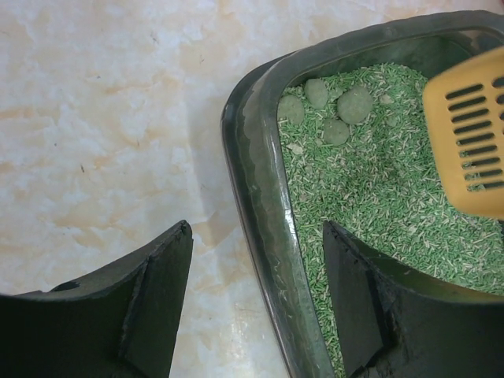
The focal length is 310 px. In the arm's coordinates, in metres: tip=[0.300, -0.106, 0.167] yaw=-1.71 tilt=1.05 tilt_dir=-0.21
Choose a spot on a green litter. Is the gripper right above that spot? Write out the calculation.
Green litter: pixel (375, 184)
Where the gripper would land: (245, 234)
Error right in the image ≈ 0.126 m
Error up in the image ≈ 0.049 m
Image right, in the arm's axes = (cos(yaw), sin(yaw)) = (cos(-1.71), sin(-1.71)) = (-0.139, -0.990)
Image up, in the arm's axes = (-sin(yaw), cos(yaw)) = (0.990, -0.139)
Move = error right × image right + error up × image up = 0.126 × (-0.139, -0.990) + 0.049 × (0.990, -0.139) = (0.031, -0.132) m
New position = tip + move = (0.300, -0.106) + (0.031, -0.132) = (0.331, -0.238) m
Length of the move = √(0.031² + (-0.132)²) = 0.136 m
Lined up (within 0.02 m)? 0.136 ≥ 0.02, so no
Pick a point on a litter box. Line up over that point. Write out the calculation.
Litter box: pixel (428, 43)
Where the gripper would land: (245, 234)
Error right in the image ≈ 0.168 m
Error up in the image ≈ 0.175 m
Image right, in the arm's axes = (cos(yaw), sin(yaw)) = (cos(-1.71), sin(-1.71)) = (-0.139, -0.990)
Image up, in the arm's axes = (-sin(yaw), cos(yaw)) = (0.990, -0.139)
Move = error right × image right + error up × image up = 0.168 × (-0.139, -0.990) + 0.175 × (0.990, -0.139) = (0.150, -0.191) m
New position = tip + move = (0.300, -0.106) + (0.150, -0.191) = (0.450, -0.297) m
Length of the move = √(0.150² + (-0.191)²) = 0.243 m
Lined up to begin with (within 0.02 m)? 0.243 ≥ 0.02, so no
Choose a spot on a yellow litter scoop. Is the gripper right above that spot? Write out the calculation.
Yellow litter scoop: pixel (465, 98)
Where the gripper would land: (245, 234)
Error right in the image ≈ 0.144 m
Error up in the image ≈ 0.090 m
Image right, in the arm's axes = (cos(yaw), sin(yaw)) = (cos(-1.71), sin(-1.71)) = (-0.139, -0.990)
Image up, in the arm's axes = (-sin(yaw), cos(yaw)) = (0.990, -0.139)
Move = error right × image right + error up × image up = 0.144 × (-0.139, -0.990) + 0.090 × (0.990, -0.139) = (0.069, -0.155) m
New position = tip + move = (0.300, -0.106) + (0.069, -0.155) = (0.369, -0.261) m
Length of the move = √(0.069² + (-0.155)²) = 0.170 m
Lined up (within 0.02 m)? 0.170 ≥ 0.02, so no
